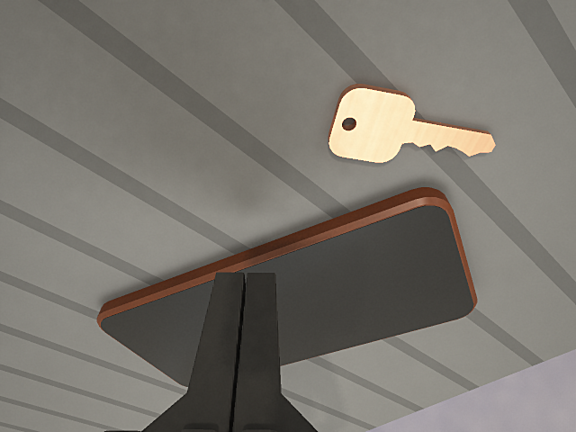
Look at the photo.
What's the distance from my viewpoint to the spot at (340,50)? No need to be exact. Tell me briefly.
Estimated at 94 millimeters.

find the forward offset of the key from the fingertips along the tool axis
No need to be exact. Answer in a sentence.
That'd be 29 millimeters.

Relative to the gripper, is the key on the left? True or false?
false

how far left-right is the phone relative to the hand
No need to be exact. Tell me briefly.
Looks like 23 millimeters right.

